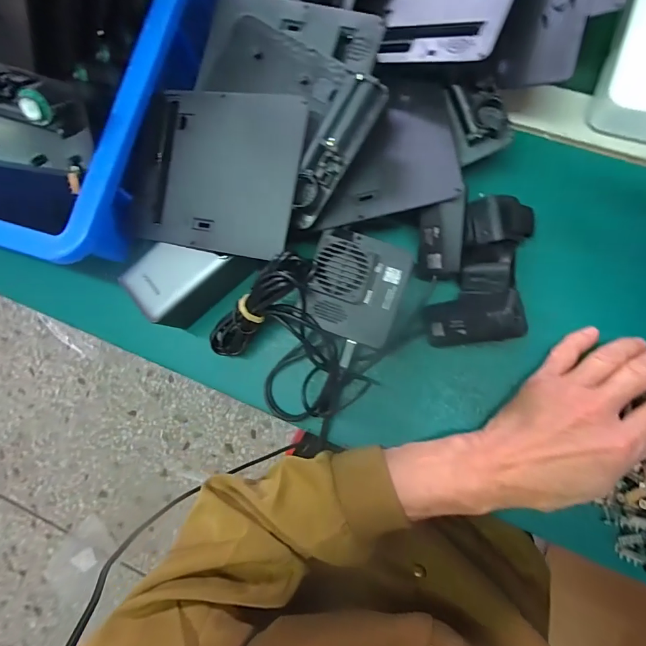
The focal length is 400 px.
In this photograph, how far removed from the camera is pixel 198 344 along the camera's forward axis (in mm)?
348

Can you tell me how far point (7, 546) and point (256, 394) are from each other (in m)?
1.344

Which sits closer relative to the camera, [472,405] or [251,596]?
[251,596]

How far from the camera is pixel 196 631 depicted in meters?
0.233

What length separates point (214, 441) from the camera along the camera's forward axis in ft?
3.632

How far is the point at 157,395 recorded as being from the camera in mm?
1144

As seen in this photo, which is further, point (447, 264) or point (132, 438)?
point (132, 438)

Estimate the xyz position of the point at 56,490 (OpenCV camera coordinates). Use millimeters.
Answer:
(-792, 496, 1177)

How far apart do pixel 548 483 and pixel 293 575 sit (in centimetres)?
18.7

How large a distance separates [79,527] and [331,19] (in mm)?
1388

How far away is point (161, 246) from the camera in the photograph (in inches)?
12.09

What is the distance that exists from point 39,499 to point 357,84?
56.19 inches

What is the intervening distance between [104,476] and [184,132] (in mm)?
1187

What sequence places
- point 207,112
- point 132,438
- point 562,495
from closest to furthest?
point 562,495 → point 207,112 → point 132,438

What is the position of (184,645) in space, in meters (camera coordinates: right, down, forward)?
(-0.078, 0.182, 0.224)

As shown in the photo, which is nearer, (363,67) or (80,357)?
(363,67)

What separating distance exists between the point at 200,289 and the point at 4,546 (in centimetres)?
138.6

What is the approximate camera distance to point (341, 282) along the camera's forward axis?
27.8 cm

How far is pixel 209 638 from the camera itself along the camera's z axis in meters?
0.233

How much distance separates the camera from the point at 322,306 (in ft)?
0.955

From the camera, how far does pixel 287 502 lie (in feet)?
0.927

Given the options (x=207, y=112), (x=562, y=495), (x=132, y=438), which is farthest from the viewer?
(x=132, y=438)

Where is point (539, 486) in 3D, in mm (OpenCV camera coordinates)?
(141, 107, 258)
